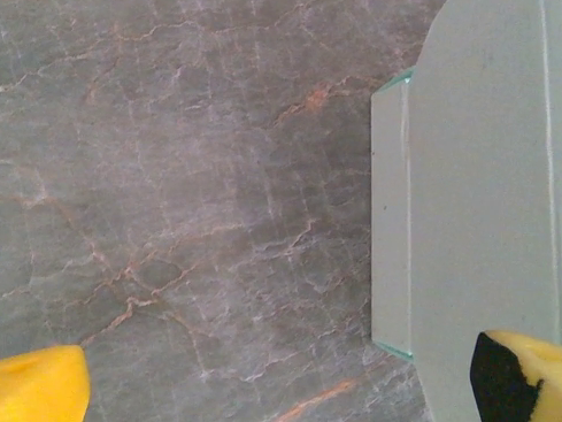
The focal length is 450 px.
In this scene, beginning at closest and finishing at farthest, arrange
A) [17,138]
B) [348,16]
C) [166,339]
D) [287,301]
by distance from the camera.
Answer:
[17,138], [166,339], [287,301], [348,16]

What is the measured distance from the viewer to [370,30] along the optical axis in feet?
0.93

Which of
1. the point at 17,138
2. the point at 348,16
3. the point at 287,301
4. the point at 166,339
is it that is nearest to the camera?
the point at 17,138

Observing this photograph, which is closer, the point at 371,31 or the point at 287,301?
the point at 287,301

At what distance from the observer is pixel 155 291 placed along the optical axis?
229 millimetres

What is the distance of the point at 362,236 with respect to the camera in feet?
0.91

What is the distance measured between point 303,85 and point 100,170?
0.12 m

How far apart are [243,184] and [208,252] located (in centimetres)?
4.1

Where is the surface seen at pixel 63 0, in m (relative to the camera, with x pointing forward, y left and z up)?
(0.215, 0.107, 0.104)

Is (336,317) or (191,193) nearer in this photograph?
(191,193)

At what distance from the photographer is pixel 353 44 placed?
27.9cm

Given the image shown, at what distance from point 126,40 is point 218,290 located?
0.14m

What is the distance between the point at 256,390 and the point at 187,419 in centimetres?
3.8

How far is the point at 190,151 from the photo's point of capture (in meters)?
0.24

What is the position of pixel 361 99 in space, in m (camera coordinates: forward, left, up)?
(0.280, -0.050, 0.070)

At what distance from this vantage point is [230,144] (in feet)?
0.81

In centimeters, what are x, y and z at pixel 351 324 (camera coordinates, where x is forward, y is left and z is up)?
(27.2, -4.1, -6.7)

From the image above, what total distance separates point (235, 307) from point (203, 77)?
0.12 metres

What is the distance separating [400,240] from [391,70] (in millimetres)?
119

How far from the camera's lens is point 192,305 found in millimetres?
236

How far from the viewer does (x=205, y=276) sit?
0.783 feet

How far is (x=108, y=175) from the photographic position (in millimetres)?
221

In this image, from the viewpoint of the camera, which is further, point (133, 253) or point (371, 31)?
point (371, 31)
